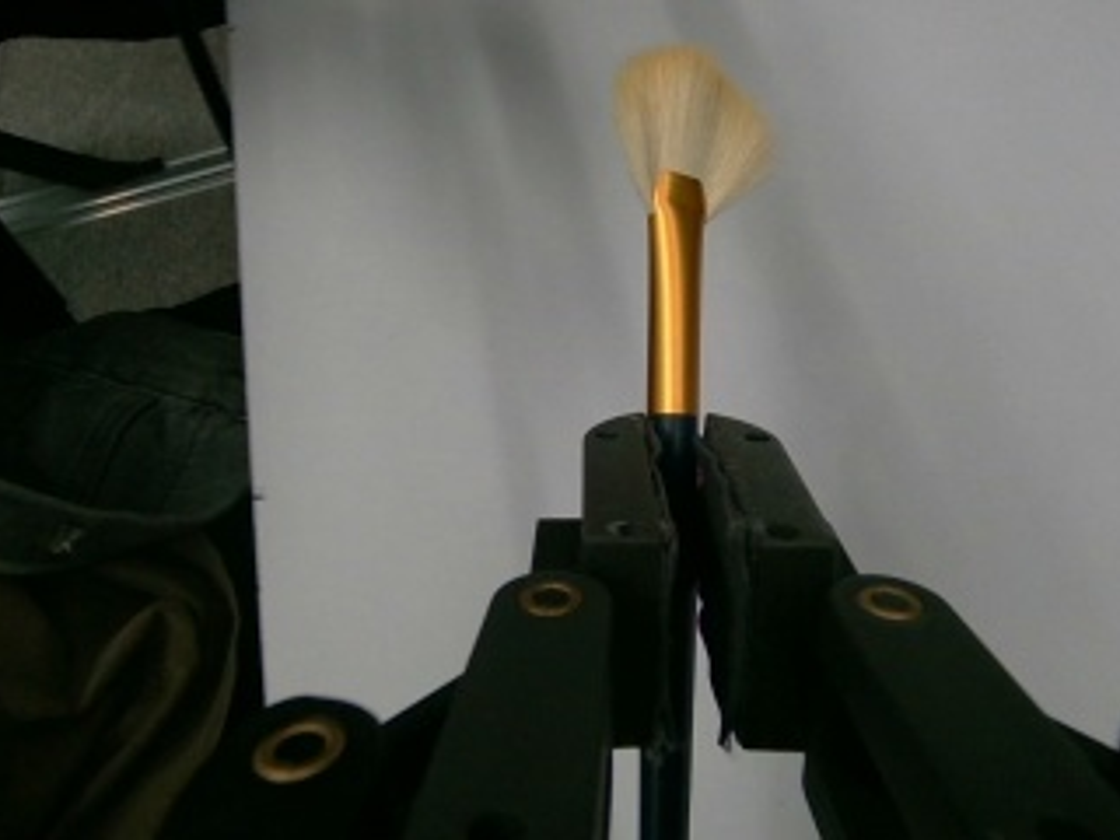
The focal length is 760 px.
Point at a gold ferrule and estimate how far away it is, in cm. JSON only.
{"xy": [677, 201], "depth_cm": 9.1}
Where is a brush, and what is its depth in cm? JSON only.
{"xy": [694, 131], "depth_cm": 9.3}
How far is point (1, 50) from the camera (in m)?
1.413
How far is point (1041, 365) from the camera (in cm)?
19.8
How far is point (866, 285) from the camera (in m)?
0.215
